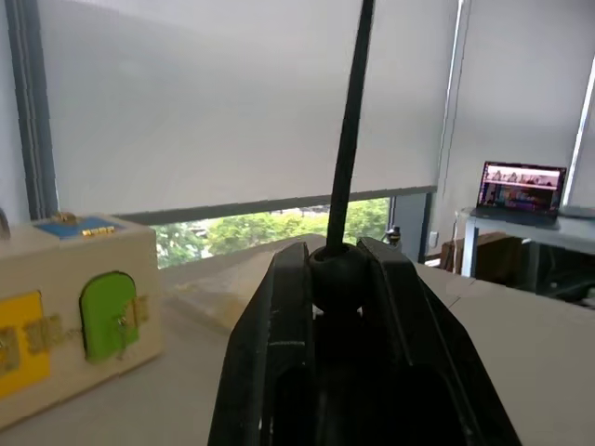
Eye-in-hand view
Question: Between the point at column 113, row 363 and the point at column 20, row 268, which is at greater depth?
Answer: point at column 113, row 363

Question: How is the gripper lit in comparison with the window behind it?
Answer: The gripper appears very dark, whereas the window area behind it is bright.

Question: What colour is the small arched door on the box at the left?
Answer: Green

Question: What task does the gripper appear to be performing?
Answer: The gripper appears to be holding or pulling a rounded piece attached to a cord.

